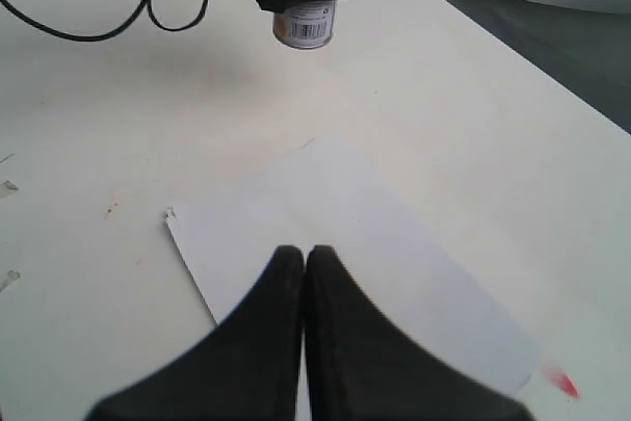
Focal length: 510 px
### The paper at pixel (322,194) — how far ahead of the fingertips along the approach axis in inches?
approx. 15.8 inches

### What's the forward offset of the spray can from the fingertips along the tool axis in inches?
approx. 16.5 inches

### The gripper must shift which way to line up with the paper, left or right?
right

### To get the spray can straight ahead of the gripper, up or down in its camera view?
up

